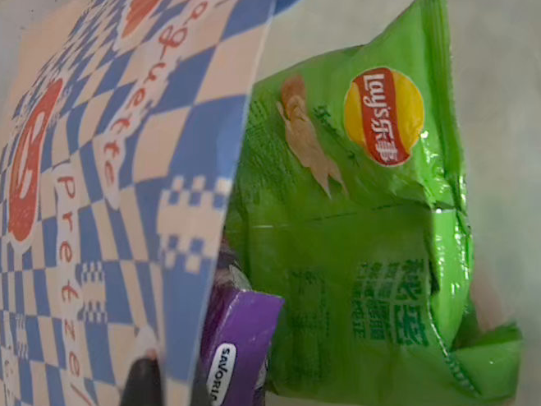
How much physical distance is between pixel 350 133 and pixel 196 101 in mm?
180

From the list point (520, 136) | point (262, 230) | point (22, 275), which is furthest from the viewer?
point (262, 230)

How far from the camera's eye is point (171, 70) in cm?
10.0

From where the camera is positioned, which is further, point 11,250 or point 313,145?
point 313,145

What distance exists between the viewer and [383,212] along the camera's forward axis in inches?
10.62

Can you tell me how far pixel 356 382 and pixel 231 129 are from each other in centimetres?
23.8

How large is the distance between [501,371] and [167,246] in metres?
0.202

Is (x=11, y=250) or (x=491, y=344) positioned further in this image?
(x=491, y=344)

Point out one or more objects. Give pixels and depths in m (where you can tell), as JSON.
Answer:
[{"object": "bright green bag", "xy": [353, 216], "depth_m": 0.286}, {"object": "purple packet", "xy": [230, 352]}]

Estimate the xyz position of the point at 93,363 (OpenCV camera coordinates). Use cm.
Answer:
(-3.7, 3.0, 11.7)

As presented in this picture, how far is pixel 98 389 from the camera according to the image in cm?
11.5

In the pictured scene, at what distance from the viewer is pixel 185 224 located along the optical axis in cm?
8.7

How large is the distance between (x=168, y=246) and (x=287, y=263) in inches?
9.80

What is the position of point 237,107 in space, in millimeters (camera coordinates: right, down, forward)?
(-5, -14, 83)

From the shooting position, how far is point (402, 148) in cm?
25.0

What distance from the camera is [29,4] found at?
38.5cm

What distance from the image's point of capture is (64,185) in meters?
0.129

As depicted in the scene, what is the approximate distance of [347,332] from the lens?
0.297 metres
